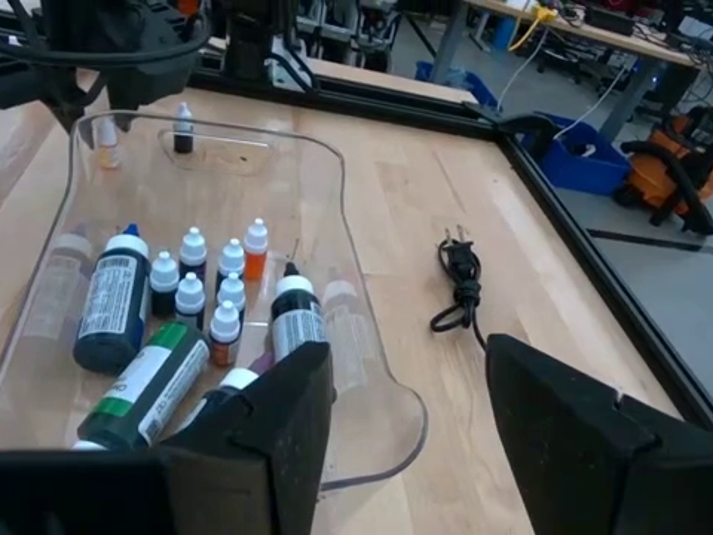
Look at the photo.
Tell me whether the white dropper cap at <165, 277> is left or right of the end effector. Reply in plain English.
Answer:
Left.
Q: lateral offset of the dark food coloring bottle at <106, 347> from the end effector's fingertips. Use inches. Reply in plain English.
Answer:
For the dark food coloring bottle at <106, 347>: 6.0 inches to the left.
